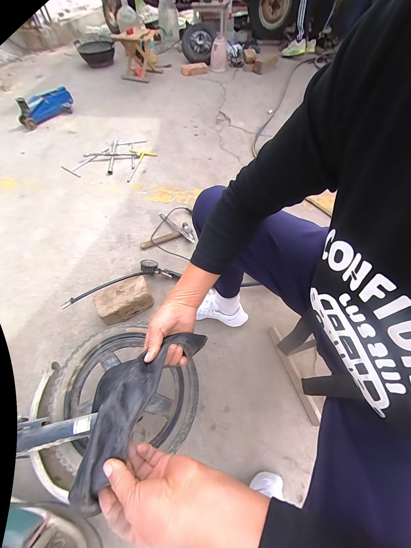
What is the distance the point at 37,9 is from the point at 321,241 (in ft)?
8.76

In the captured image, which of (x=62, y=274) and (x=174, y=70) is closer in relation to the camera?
(x=62, y=274)

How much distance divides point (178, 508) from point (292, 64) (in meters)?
2.98

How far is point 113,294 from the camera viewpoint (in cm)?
74.8

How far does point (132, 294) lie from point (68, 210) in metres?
0.65

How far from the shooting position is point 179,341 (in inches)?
13.70

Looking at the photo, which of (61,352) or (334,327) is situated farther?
(61,352)

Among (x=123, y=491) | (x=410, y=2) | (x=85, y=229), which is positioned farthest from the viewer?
(x=85, y=229)

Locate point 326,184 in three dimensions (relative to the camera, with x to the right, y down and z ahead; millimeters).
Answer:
(149, -110, 259)

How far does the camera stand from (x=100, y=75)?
190.9cm

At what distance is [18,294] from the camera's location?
0.86 meters

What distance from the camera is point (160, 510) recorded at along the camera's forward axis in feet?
0.67

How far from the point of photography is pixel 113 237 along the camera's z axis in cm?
99.3

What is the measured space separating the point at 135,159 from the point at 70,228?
586 millimetres

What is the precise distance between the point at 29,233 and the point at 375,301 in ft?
4.19

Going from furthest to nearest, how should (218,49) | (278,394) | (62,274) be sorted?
(218,49) → (62,274) → (278,394)

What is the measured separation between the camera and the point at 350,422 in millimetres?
305

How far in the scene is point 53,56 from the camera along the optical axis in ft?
5.46

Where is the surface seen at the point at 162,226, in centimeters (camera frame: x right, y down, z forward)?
(-21.2, -22.9, 102.7)

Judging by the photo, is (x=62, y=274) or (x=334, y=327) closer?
(x=334, y=327)

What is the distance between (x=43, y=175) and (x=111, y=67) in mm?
1580

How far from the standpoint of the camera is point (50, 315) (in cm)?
81.1

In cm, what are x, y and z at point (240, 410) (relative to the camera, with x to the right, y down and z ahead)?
(11.1, 43.3, 66.9)
